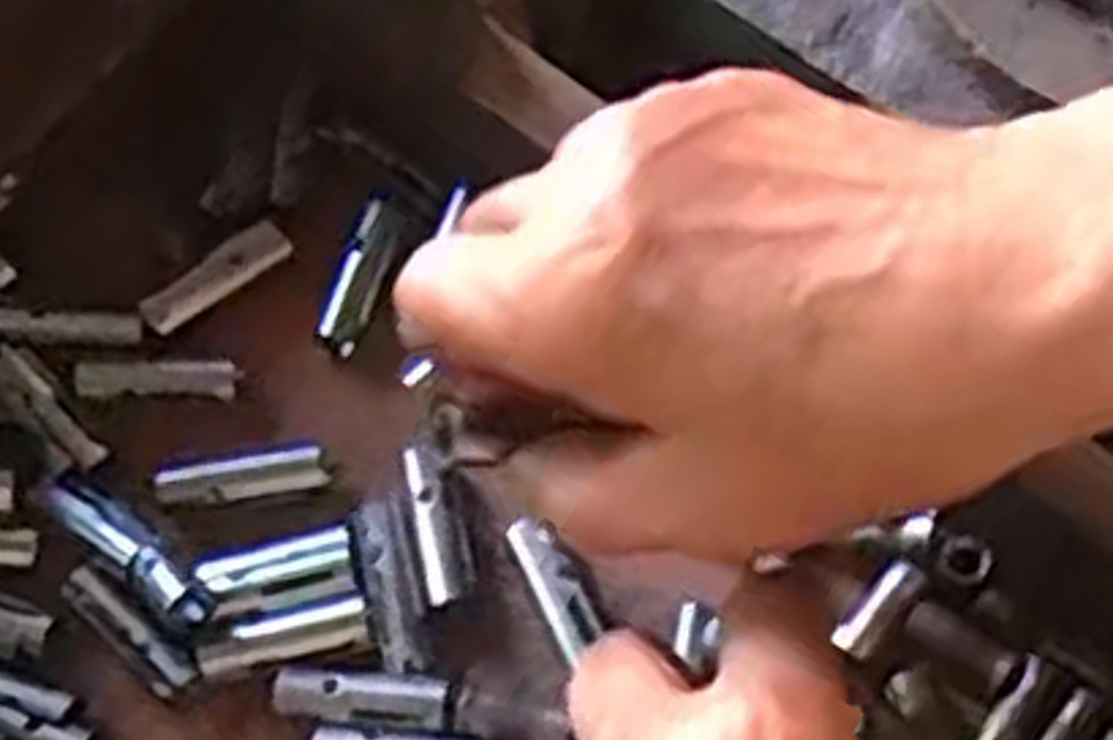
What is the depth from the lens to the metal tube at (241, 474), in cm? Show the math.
Edges: (152, 491), (329, 463)
Physical span across the view ≈ 4.1 cm
Span in the image = √((329 - 152)² + (491 - 463)²) = 179 px
Focal length ≈ 1700 px
Distance = focal length · physical span / span in the image = 1700 · 4.1 / 179 = 38.9 cm
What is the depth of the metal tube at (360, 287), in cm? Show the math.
Edges: (403, 201), (327, 352)
Physical span across the view ≈ 4.0 cm
Span in the image = √((403 - 327)² + (352 - 201)²) = 169 px
Distance = focal length · physical span / span in the image = 1700 · 4.0 / 169 = 40.2 cm
